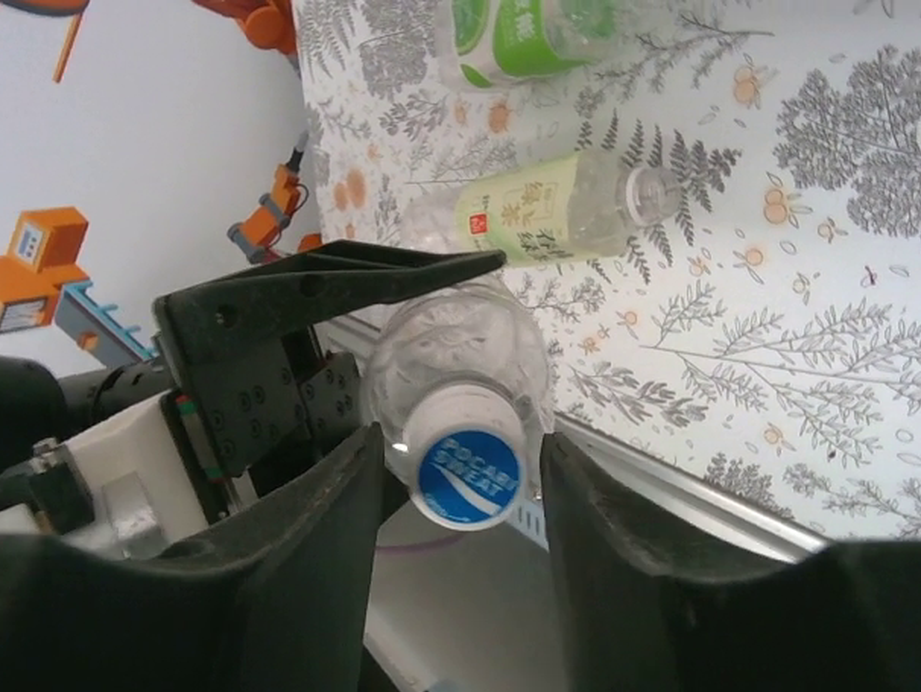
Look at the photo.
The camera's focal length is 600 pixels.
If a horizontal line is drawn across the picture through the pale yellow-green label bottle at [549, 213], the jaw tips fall below it.
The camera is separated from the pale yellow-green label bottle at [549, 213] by 13.1 inches.
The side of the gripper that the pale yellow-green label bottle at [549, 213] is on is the right.
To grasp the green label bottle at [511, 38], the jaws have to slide right.
